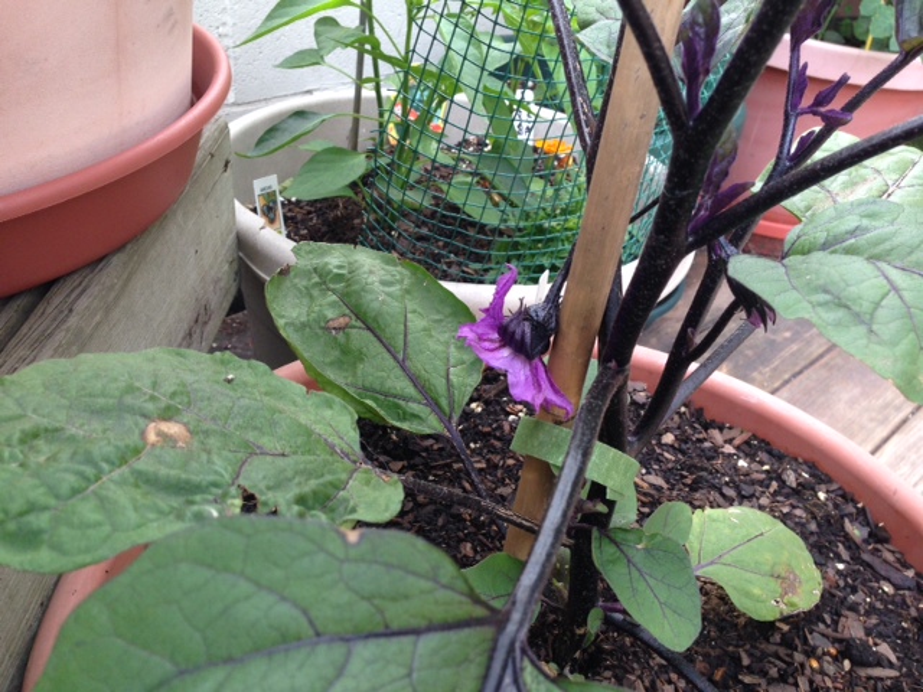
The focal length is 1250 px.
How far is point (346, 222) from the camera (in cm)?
87.5
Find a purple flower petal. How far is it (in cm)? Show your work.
Position in the image: (509, 359)
Edge pixels: (483, 310), (568, 417)
Apparent size = √((568 - 483)² + (417 - 310)²) = 137 px
True size ≈ 5.6 cm
Depth = focal length · true size / apparent size = 1250 · 5.6 / 137 = 51.1 cm
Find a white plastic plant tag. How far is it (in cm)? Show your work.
Position in the image: (270, 203)
Edge pixels: (263, 178), (283, 237)
Apparent size = √((283 - 263)² + (237 - 178)²) = 62 px
True size ≈ 4.2 cm
Depth = focal length · true size / apparent size = 1250 · 4.2 / 62 = 84.7 cm
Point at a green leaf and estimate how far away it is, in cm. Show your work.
Position in the image: (377, 335)
Edge pixels: (292, 267), (466, 402)
Apparent size = √((466 - 292)² + (402 - 267)²) = 220 px
True size ≈ 9.9 cm
Depth = focal length · true size / apparent size = 1250 · 9.9 / 220 = 56.2 cm
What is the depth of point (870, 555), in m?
0.654
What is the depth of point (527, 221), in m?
0.822
